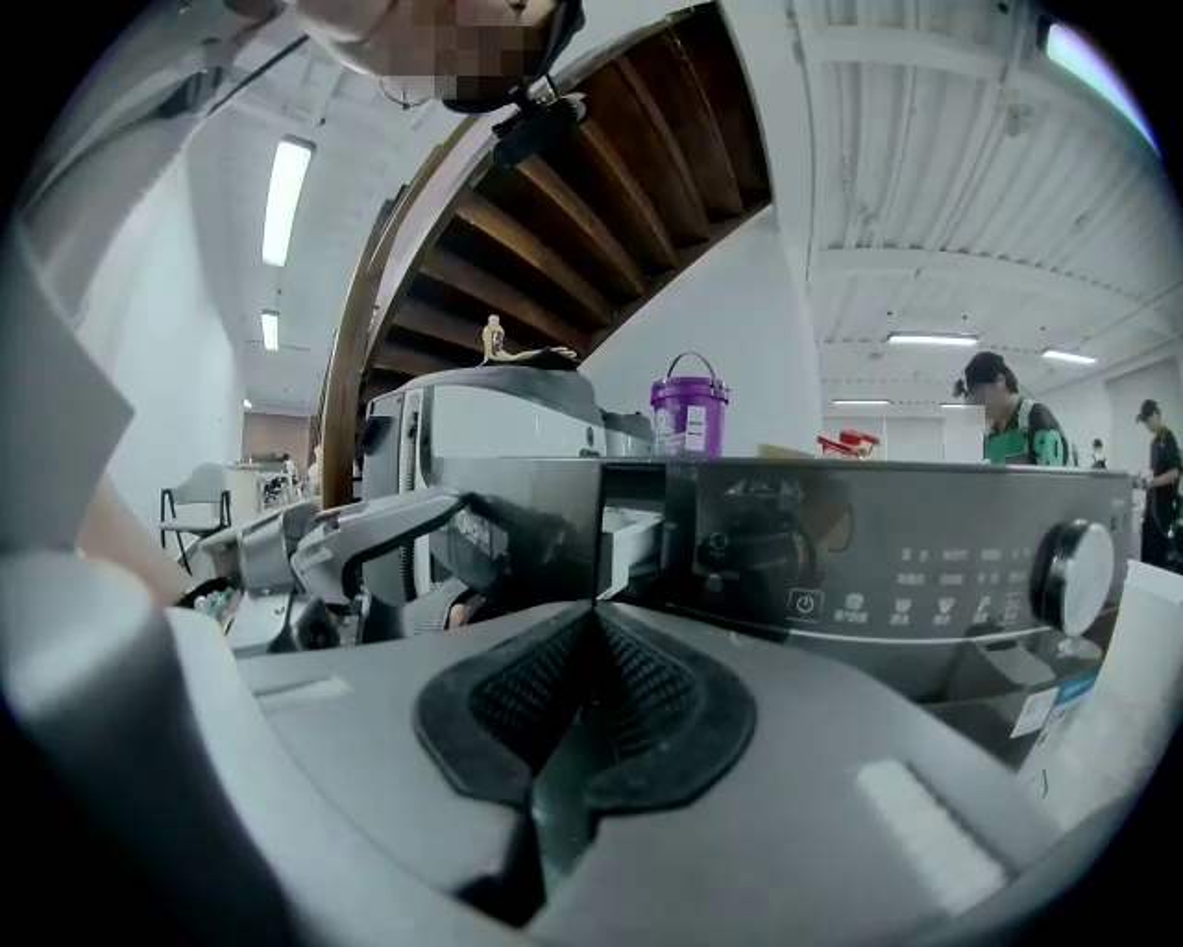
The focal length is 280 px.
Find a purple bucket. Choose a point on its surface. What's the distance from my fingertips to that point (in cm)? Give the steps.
Where the fingertips would meet: pixel (577, 595), depth ≈ 10.7 cm
Purple bucket: pixel (688, 405), depth ≈ 51.3 cm
Ahead = object depth - fingertip depth = 51.3 - 10.7 = 40.6 cm
Right of the fingertips ≈ 18.6 cm
Down from the fingertips ≈ -16.6 cm
Total distance = √(ahead² + right² + down²) = √(40.6² + 18.6² + (-16.6)²) = 47.6 cm
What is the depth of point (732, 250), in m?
1.38
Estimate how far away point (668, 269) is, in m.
1.51
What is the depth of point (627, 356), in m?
1.75
